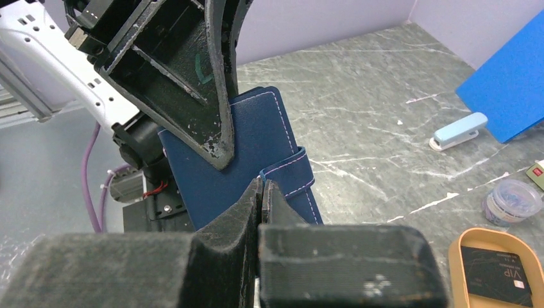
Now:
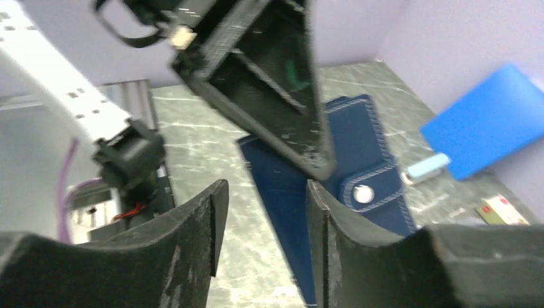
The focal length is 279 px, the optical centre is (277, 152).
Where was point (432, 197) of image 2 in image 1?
[468, 163]
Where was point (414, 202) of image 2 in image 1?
[444, 168]
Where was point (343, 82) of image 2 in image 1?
[367, 51]
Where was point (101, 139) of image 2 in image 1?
[117, 123]
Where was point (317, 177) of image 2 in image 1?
moved
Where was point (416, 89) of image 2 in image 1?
[454, 47]
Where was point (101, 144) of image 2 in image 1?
[116, 127]
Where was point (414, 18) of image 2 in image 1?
out of view
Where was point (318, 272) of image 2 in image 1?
on the gripper
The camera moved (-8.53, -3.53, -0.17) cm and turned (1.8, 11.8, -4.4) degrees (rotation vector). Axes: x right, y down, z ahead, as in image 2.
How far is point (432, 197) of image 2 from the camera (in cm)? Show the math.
Same point in image 1: (468, 163)
Lens distortion: small
With the camera's turn undone = (468, 163) rotated by (-1.8, -11.8, 4.4) degrees = (392, 181)
Parallax in x = 392 − 432 = -40 px
Pixels from centre = 392 − 277 = 115 px
Depth = (focal length × move right − pixels from centre × move ahead) ÷ parallax = (279 × (-8.53) − 115 × (-0.17)) ÷ (-40) = (-2379.87 − (-19.55)) ÷ (-40) = -2360.32 ÷ (-40) = 59.0 cm
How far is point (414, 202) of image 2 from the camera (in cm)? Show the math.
Same point in image 1: (444, 168)
Lens distortion: small
With the camera's turn undone = (444, 168) rotated by (-1.8, -11.8, 4.4) degrees = (372, 185)
Parallax in x = 372 − 414 = -42 px
Pixels from centre = 372 − 277 = 95 px
Depth = (focal length × move right − pixels from centre × move ahead) ÷ parallax = (279 × (-8.53) − 95 × (-0.17)) ÷ (-42) = (-2379.87 − (-16.15)) ÷ (-42) = -2363.72 ÷ (-42) = 56.3 cm
